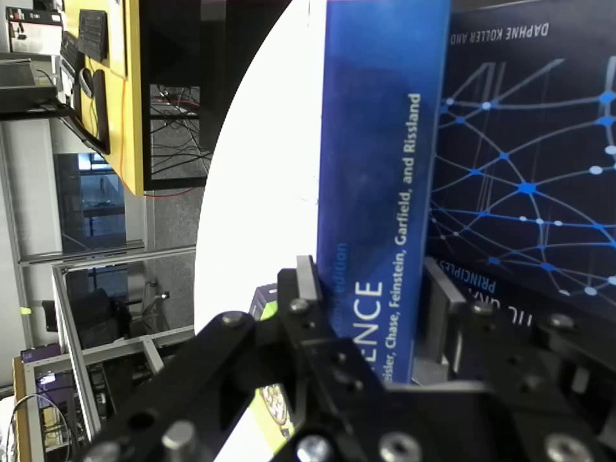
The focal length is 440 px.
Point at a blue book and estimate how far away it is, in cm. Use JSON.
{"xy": [373, 160], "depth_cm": 13.3}
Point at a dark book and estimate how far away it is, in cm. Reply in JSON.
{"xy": [553, 199], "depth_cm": 21.3}
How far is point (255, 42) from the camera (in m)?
1.343
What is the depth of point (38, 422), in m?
2.107
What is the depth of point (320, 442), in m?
0.077
